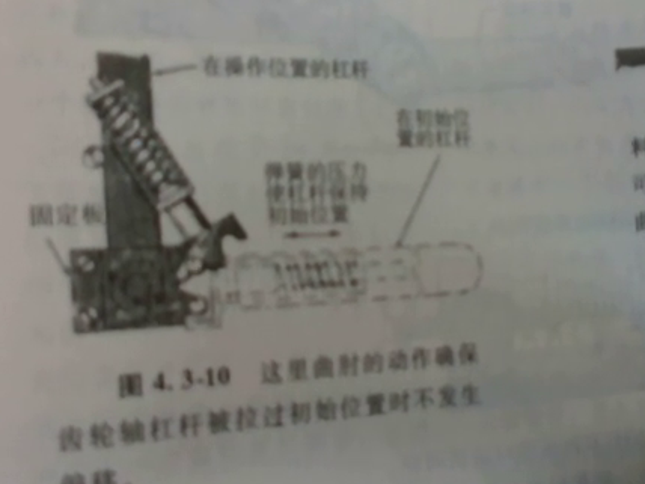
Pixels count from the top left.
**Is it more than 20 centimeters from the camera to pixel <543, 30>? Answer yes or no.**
no

